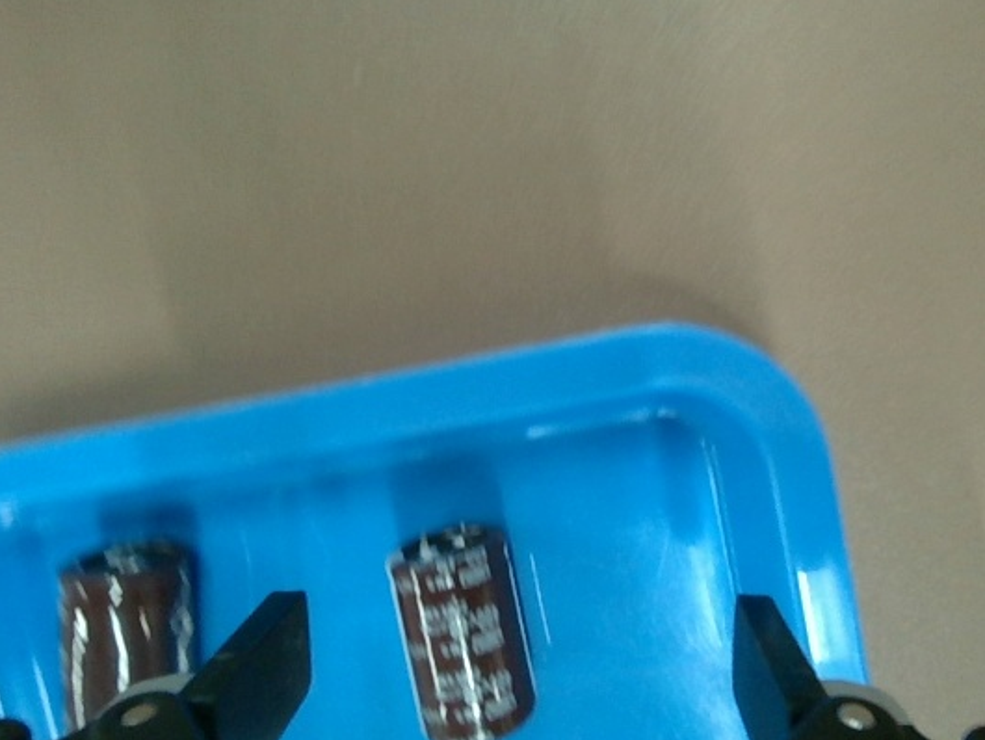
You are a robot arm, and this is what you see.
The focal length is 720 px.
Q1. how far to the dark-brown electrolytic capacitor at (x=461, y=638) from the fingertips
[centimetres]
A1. 1.4 cm.

